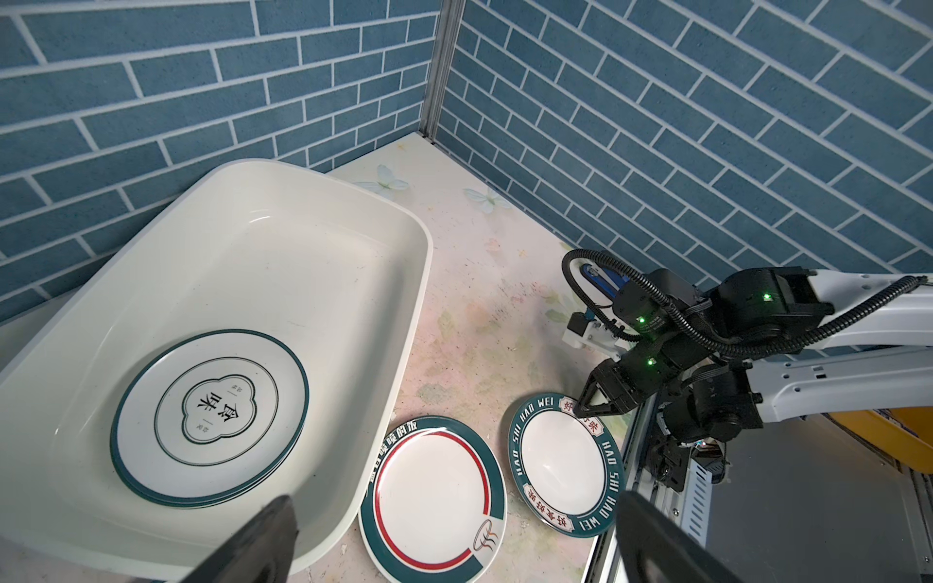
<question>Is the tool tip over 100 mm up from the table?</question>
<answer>yes</answer>
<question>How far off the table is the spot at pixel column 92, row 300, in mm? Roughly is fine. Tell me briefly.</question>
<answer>Its height is 90 mm.</answer>
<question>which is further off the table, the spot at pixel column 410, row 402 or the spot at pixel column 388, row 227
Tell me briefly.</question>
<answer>It's the spot at pixel column 388, row 227.</answer>
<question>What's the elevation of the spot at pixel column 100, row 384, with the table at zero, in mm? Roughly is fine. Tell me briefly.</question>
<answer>It's 31 mm up.</answer>
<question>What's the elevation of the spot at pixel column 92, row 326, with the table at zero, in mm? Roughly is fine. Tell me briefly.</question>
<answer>It's 74 mm up.</answer>
